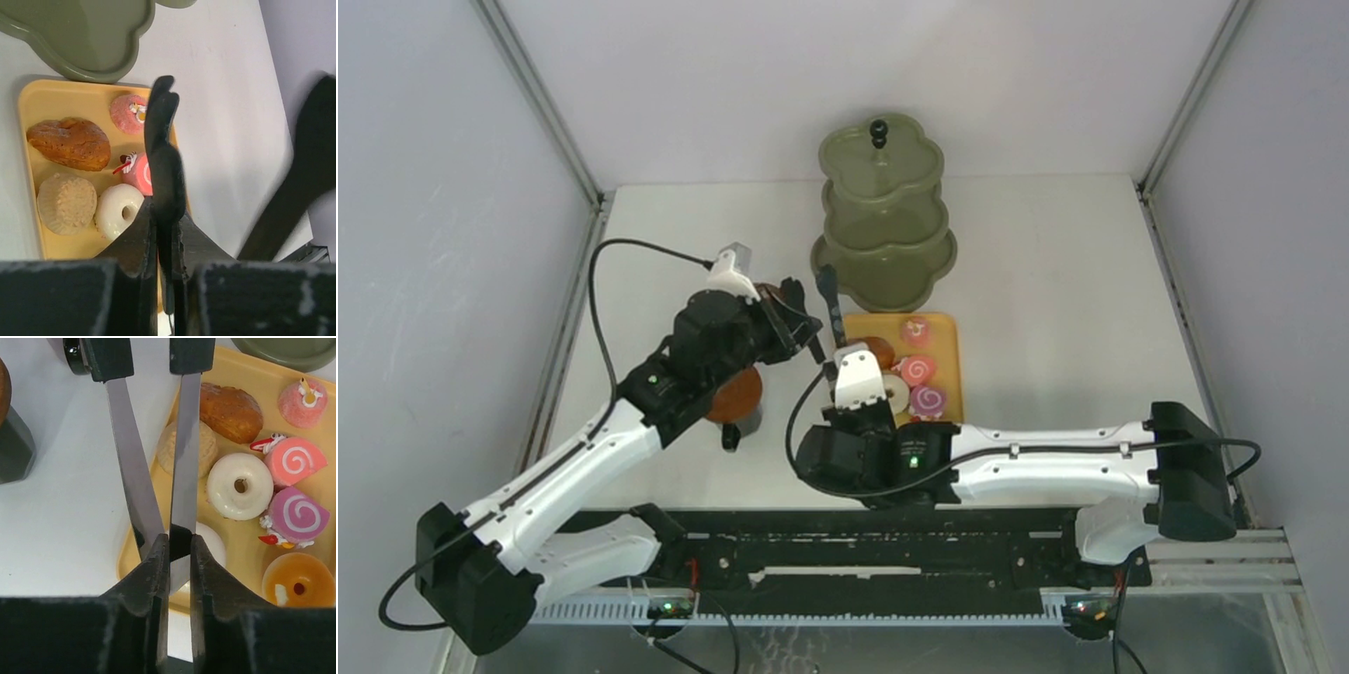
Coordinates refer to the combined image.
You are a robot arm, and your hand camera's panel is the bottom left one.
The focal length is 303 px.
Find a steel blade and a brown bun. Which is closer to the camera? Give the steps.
Steel blade: at (185, 457), depth ≈ 14.1 cm
Brown bun: at (233, 412), depth ≈ 32.9 cm
Compare the depths: 14.1 < 32.9
Answer: steel blade
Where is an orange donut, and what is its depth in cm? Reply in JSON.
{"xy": [297, 583], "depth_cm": 29.2}
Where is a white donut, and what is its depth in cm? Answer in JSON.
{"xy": [240, 486], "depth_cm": 32.4}
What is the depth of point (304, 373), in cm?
38.1
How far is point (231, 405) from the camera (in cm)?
33.3
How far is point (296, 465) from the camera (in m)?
0.312
